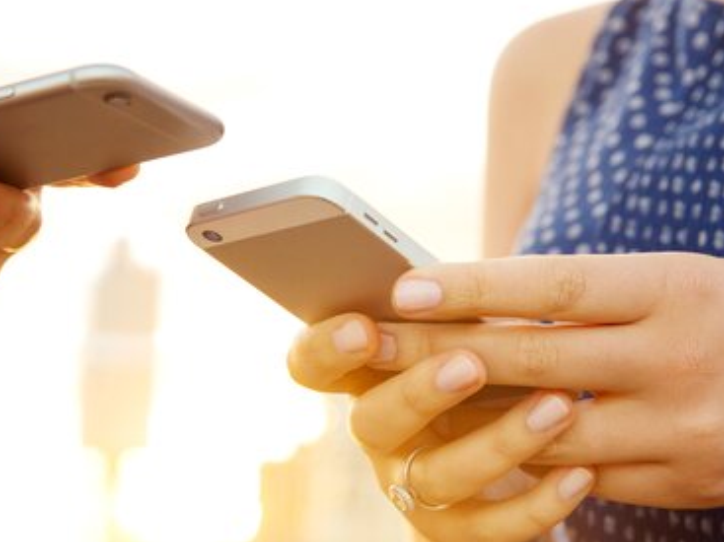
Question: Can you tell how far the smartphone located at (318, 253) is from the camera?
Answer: ~483 millimeters

